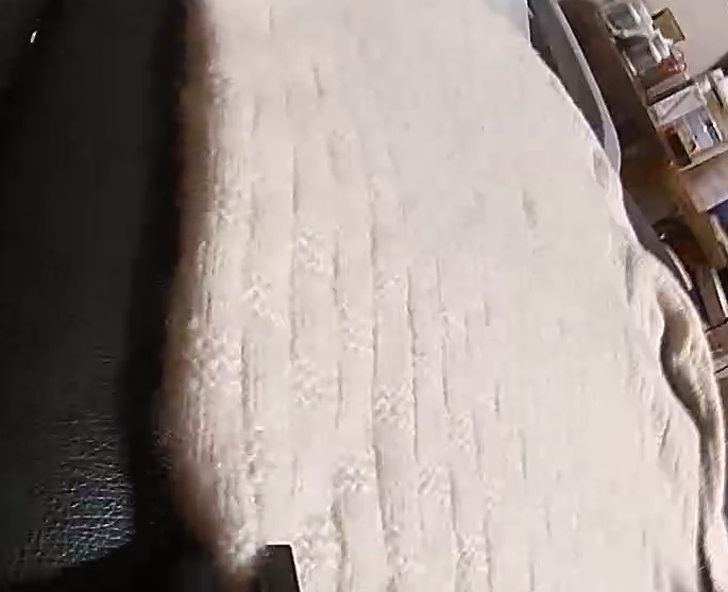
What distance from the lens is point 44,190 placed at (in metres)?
0.131

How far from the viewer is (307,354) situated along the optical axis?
6.31 inches

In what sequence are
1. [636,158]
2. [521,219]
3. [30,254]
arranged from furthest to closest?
[636,158] → [521,219] → [30,254]

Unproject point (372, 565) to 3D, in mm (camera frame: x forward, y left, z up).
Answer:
(149, -4, -65)

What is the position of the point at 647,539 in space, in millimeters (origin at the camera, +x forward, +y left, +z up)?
(325, -165, -128)

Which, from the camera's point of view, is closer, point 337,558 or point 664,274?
point 337,558

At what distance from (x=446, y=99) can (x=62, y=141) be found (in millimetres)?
210

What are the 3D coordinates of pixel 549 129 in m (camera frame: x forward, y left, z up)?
(0.434, -0.132, 0.117)

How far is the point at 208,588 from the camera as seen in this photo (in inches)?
4.05

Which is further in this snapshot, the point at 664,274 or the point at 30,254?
the point at 664,274

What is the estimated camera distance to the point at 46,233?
12.7cm

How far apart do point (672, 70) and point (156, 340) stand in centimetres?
157.3

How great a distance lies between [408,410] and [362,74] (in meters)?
0.136

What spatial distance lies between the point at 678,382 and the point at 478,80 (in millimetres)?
315

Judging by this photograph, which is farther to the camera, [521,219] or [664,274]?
[664,274]

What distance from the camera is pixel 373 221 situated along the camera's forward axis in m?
0.208

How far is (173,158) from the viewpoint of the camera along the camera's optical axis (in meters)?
0.161

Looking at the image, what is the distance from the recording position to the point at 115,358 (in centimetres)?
12.7

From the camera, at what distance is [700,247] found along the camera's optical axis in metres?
1.443

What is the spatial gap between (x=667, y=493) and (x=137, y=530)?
365mm

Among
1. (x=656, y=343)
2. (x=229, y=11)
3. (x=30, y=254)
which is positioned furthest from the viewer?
(x=656, y=343)

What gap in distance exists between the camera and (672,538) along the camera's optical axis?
36.3 cm

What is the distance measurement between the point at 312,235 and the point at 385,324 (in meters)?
0.034
